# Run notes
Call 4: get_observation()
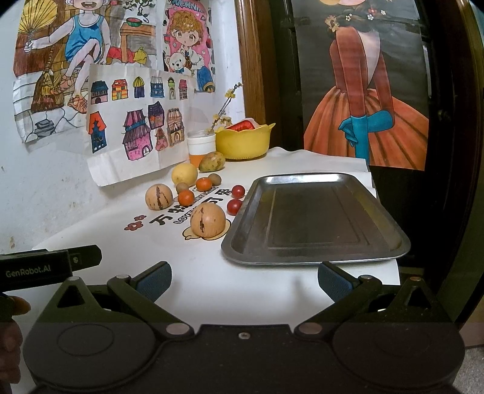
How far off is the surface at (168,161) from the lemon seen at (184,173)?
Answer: Approx. 5.0 in.
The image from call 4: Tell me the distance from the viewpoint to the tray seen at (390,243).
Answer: Approx. 8.4 in.
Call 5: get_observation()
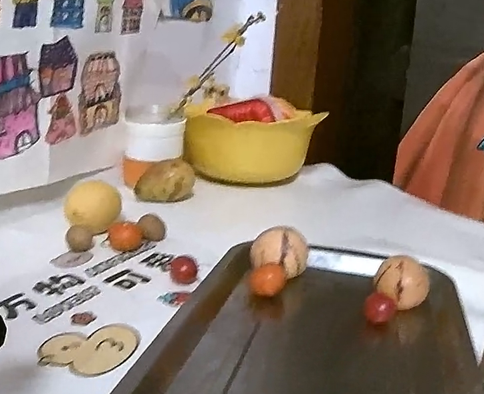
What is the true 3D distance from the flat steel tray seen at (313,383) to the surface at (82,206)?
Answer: Approx. 11.8 in.
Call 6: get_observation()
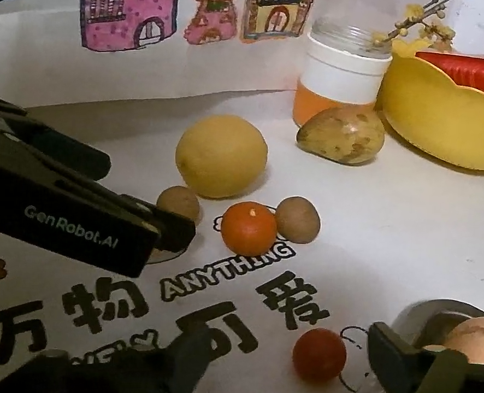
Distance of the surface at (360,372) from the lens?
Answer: Approx. 6.9 in.
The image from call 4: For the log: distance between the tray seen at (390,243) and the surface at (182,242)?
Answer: Approx. 9.8 in.
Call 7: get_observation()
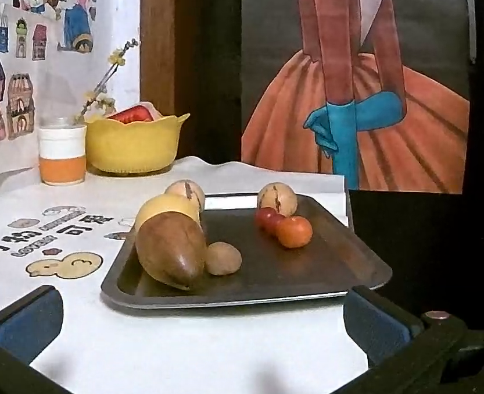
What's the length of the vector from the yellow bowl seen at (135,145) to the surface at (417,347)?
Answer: Approx. 26.8 in.
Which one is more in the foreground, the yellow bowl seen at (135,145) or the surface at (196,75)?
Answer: The yellow bowl seen at (135,145).
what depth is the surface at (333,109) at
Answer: Approx. 41.4 in.
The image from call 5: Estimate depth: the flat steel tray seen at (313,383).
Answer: Approx. 11.3 in.
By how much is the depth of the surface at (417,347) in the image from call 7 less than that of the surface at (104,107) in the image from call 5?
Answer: 21.4 in.
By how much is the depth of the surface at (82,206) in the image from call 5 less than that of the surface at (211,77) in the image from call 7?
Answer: 23.5 in.
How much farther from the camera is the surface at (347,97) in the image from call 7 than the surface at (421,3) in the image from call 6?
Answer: 23.6 in.
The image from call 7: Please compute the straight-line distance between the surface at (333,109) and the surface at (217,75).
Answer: Approx. 12.0 in.
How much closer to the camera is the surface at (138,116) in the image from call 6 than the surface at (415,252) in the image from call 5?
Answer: 7.2 in.
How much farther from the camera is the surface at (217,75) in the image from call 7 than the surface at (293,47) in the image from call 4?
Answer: 11.4 in.
